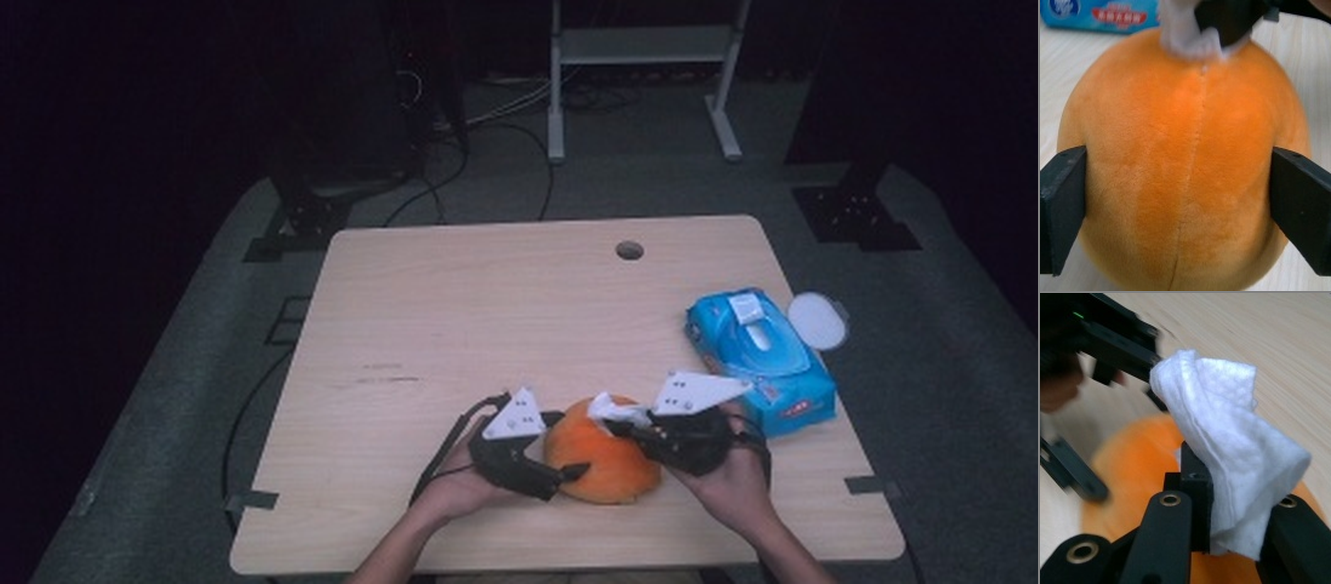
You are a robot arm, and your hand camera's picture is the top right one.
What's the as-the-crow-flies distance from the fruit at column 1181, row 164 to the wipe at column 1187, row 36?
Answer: About 3.9 cm.
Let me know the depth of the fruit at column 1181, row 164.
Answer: About 8.2 cm.
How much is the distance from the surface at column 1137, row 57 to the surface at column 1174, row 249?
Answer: About 6.0 cm.
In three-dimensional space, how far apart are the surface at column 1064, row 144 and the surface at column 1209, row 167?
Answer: About 5.6 cm.
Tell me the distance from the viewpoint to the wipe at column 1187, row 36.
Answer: About 8.1 cm.
